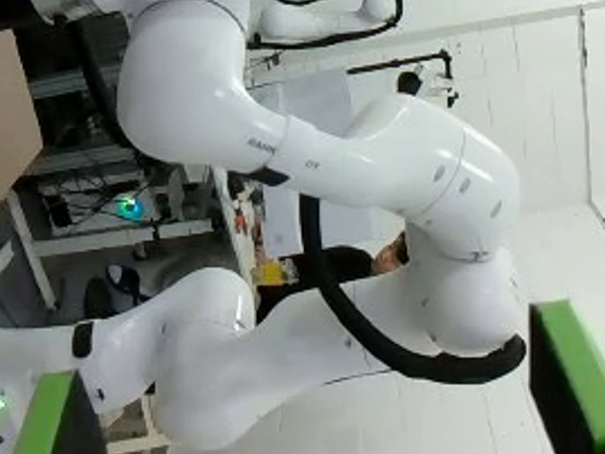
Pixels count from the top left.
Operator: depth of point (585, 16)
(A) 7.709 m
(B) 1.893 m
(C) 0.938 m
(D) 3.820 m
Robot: (D) 3.820 m
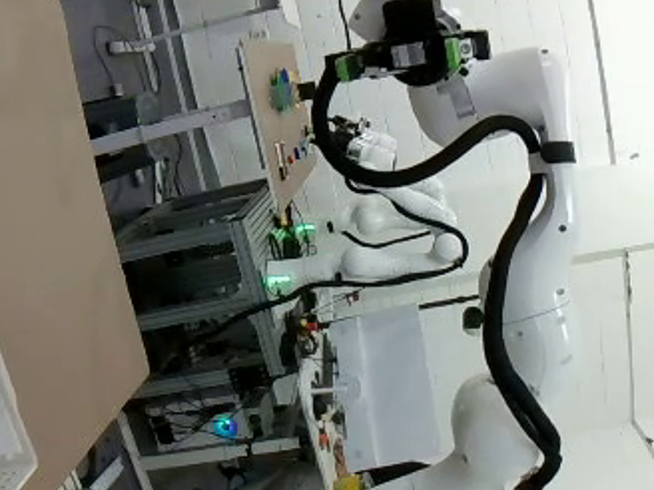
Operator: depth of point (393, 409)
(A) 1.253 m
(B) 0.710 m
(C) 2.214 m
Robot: (C) 2.214 m
